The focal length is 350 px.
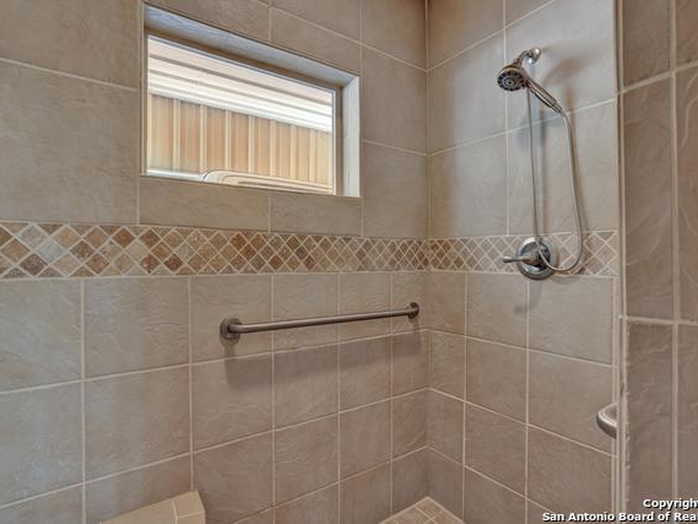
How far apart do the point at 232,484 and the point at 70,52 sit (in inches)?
50.0

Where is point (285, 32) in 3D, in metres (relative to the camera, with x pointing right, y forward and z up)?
(-0.22, 1.17, 0.77)

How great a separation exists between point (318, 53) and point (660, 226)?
122cm

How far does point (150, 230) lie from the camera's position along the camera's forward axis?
95 cm

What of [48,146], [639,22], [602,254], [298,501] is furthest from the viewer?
[298,501]

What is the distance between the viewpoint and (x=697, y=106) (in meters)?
0.31

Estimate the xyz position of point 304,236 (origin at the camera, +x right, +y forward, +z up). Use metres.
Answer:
(-0.15, 1.19, 0.09)

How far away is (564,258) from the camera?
1.09 m

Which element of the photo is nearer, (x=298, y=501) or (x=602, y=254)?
(x=602, y=254)

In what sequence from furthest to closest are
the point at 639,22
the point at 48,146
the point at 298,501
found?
the point at 298,501, the point at 48,146, the point at 639,22

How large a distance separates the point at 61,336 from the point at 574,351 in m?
1.41

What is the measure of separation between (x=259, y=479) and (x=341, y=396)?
37 cm

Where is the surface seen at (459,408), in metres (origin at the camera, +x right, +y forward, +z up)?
(0.44, 1.39, -0.58)

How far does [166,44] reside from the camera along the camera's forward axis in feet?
3.58

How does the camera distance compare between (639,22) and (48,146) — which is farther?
(48,146)

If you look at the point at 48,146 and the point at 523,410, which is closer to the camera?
the point at 48,146

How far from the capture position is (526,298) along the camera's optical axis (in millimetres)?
1184

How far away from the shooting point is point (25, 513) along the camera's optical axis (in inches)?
32.1

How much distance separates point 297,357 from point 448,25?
4.71 feet

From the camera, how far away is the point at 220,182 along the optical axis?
45.1 inches

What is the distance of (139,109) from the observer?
37.1 inches

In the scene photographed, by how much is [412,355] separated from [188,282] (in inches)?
36.4

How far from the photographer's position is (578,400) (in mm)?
1059
